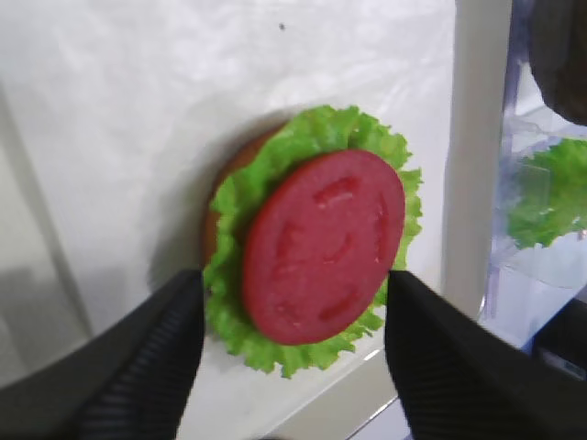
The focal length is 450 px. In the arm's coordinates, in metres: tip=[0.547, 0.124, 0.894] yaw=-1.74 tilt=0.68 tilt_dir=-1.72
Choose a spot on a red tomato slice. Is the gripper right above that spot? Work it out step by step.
Red tomato slice: at (321, 242)
Where the gripper would land: (212, 244)
Offset right in the image ≈ 0.041 m
Offset up in the image ≈ -0.008 m
Image right, in the arm's axes = (cos(yaw), sin(yaw)) = (cos(-1.74), sin(-1.74)) = (-0.168, -0.986)
Image up, in the arm's axes = (-sin(yaw), cos(yaw)) = (0.986, -0.168)
Move = offset right * image right + offset up * image up = 0.041 * (-0.168, -0.986) + (-0.008) * (0.986, -0.168) = (-0.015, -0.039) m
Target = tip + move = (0.547, 0.124) + (-0.015, -0.039) = (0.532, 0.085) m
Length of the move = sqrt((-0.015)^2 + (-0.039)^2) = 0.042 m
Lined up (within 0.02 m)? 0.042 >= 0.02, so no
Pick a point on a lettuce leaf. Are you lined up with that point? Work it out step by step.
Lettuce leaf: at (243, 303)
Where the gripper would land: (212, 244)
Offset right in the image ≈ 0.010 m
Offset up in the image ≈ -0.028 m
Image right, in the arm's axes = (cos(yaw), sin(yaw)) = (cos(-1.74), sin(-1.74)) = (-0.168, -0.986)
Image up, in the arm's axes = (-sin(yaw), cos(yaw)) = (0.986, -0.168)
Move = offset right * image right + offset up * image up = 0.010 * (-0.168, -0.986) + (-0.028) * (0.986, -0.168) = (-0.029, -0.005) m
Target = tip + move = (0.547, 0.124) + (-0.029, -0.005) = (0.518, 0.119) m
Length of the move = sqrt((-0.029)^2 + (-0.005)^2) = 0.029 m
Lined up (within 0.02 m)? 0.029 >= 0.02, so no
